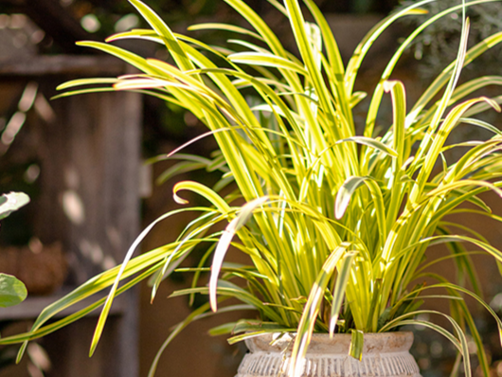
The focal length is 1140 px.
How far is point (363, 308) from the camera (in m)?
1.22
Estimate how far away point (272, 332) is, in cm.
121.1
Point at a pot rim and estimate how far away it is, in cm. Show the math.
Location: (332, 343)
Opposite edges: (245, 343), (410, 343)
Size in the image = 410 - 245 = 165 px
Actual size ≈ 17.4 cm
Distance = focal length · actual size / size in the image = 1140 · 17.4 / 165 = 120.2 cm
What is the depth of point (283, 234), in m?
1.22
